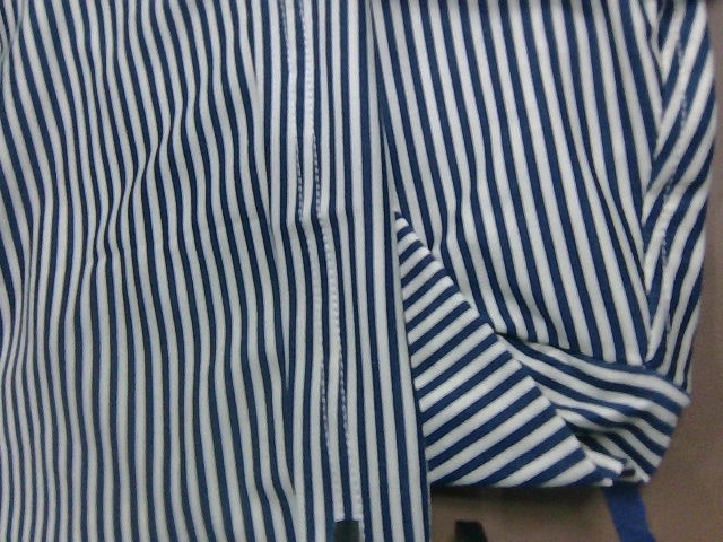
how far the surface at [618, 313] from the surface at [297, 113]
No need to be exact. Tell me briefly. It's about 12 cm.
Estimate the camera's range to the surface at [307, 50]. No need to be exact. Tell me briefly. Somewhere near 18 cm.
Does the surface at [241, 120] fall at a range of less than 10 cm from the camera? No
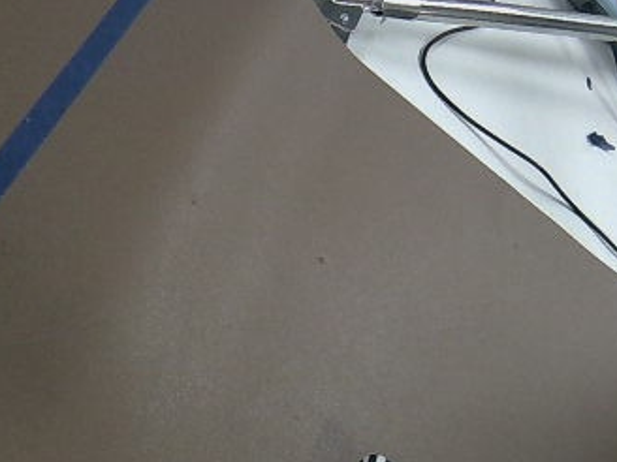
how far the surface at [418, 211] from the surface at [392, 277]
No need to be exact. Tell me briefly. It's about 4 cm.
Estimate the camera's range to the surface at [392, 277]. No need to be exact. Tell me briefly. Somewhere near 38 cm.
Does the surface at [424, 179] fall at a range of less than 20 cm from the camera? No
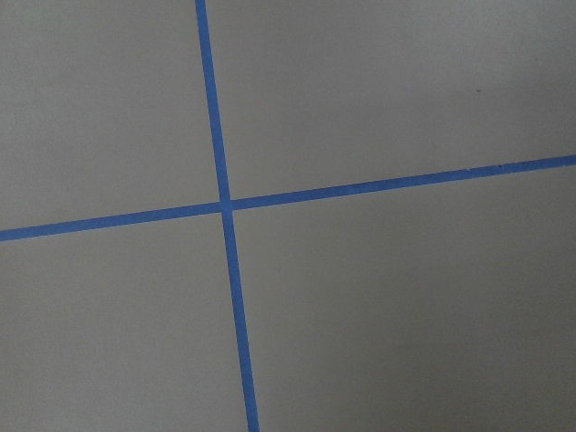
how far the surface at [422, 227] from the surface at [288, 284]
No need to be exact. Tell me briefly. It's about 14 cm.
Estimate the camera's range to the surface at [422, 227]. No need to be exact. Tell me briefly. Somewhere near 40 cm.
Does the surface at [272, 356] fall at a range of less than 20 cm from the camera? No
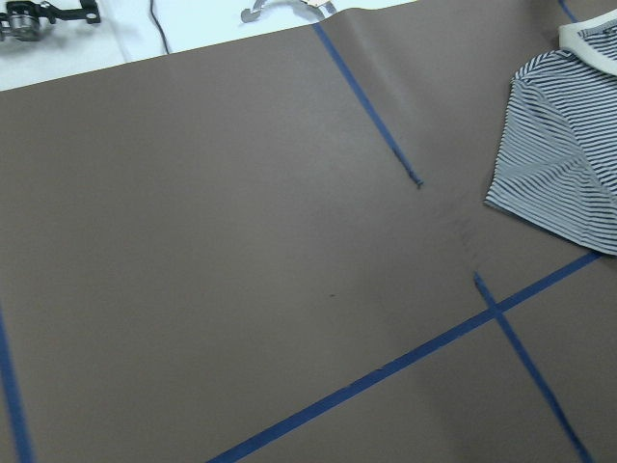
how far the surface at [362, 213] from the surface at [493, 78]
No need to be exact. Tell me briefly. It's about 28 cm.
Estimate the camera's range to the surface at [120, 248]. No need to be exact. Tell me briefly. Somewhere near 40 cm.
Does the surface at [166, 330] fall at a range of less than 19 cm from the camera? No
